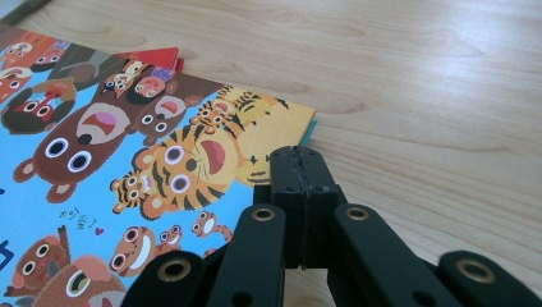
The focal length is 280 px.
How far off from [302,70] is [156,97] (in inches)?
3.39

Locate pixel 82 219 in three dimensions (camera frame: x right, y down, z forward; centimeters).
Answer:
(-8.2, 2.9, 12.0)

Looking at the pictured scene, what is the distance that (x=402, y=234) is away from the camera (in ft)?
0.369

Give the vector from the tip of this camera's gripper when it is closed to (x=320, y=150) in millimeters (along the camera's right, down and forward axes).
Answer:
(16, -8, 26)

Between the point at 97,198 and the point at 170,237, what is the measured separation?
42mm

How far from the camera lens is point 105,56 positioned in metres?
0.175

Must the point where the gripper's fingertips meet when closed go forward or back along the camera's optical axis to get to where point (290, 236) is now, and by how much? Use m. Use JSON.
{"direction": "back", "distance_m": 0.037}

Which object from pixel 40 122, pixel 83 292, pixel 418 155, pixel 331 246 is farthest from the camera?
pixel 40 122

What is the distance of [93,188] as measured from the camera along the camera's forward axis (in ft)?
0.418

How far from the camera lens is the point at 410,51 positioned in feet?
0.544

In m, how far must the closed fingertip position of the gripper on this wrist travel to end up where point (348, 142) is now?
0.042

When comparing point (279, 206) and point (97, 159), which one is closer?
point (279, 206)

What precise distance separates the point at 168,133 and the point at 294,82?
0.078 metres

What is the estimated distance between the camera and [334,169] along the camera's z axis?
0.132 m

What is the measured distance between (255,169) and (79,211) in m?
0.083

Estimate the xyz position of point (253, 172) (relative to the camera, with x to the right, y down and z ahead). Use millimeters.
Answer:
(-6, 7, 103)

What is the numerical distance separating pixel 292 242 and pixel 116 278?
0.249 feet

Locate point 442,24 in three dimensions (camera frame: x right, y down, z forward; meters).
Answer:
(0.109, -0.081, 0.175)

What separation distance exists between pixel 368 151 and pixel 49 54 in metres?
0.211

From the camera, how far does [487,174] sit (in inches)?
4.75

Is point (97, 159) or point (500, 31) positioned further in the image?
point (500, 31)

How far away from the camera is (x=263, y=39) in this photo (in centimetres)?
19.1

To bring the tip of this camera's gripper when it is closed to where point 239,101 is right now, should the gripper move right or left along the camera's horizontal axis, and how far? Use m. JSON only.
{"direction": "left", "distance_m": 0.025}

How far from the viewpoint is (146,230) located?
0.115m

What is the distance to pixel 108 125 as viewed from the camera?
14.5 cm

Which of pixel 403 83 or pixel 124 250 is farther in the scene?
pixel 403 83

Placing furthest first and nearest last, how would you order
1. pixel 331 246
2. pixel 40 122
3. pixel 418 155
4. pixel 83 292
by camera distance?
pixel 40 122 → pixel 418 155 → pixel 83 292 → pixel 331 246
